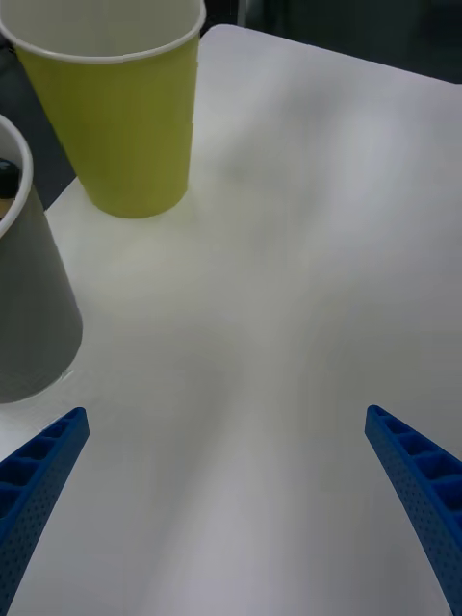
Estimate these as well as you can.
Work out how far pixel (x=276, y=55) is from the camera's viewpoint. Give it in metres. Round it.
It's 0.79 metres away.

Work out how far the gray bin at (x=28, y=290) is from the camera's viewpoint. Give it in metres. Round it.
It's 0.29 metres away.

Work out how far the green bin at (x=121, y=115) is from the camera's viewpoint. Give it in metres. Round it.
It's 0.39 metres away.

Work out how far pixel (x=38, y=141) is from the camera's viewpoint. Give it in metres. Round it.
It's 1.67 metres away.

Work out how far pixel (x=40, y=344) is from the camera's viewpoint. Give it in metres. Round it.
It's 0.35 metres away.

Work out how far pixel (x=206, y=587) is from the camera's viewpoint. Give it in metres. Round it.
It's 0.33 metres away.

